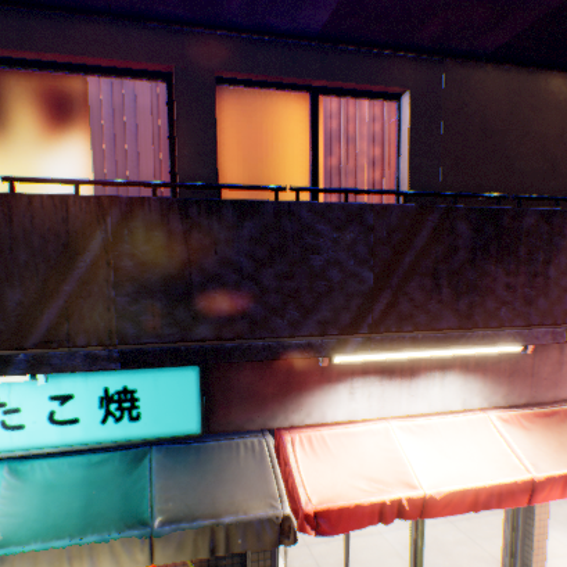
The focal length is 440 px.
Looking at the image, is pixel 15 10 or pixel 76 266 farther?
pixel 15 10

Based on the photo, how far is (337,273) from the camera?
11.8ft

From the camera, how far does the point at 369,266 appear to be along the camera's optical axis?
3.67 m

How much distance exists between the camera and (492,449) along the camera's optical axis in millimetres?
4859

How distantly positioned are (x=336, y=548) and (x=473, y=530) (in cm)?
277

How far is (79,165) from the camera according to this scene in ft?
15.5

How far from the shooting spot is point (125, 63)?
443 centimetres

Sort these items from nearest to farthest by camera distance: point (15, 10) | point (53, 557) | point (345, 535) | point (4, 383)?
1. point (53, 557)
2. point (4, 383)
3. point (15, 10)
4. point (345, 535)

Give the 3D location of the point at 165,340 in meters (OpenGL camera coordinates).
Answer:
(-0.87, -0.43, -3.21)

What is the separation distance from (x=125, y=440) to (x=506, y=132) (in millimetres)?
5513

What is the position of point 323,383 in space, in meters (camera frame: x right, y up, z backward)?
(0.43, -1.10, -4.72)

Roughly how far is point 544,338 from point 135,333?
365 cm

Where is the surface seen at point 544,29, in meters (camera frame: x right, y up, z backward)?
(2.62, 2.52, -4.94)

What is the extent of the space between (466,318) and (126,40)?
13.3 feet

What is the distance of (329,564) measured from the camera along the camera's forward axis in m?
7.07

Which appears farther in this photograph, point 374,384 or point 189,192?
point 374,384

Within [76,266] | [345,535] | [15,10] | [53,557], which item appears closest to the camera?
[76,266]

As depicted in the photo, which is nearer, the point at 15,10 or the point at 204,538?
the point at 204,538

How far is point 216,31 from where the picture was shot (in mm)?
4634

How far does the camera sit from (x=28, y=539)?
3313 millimetres

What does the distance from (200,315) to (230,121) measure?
2.75 metres

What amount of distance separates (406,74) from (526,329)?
3.06m

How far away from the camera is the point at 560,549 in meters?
7.57
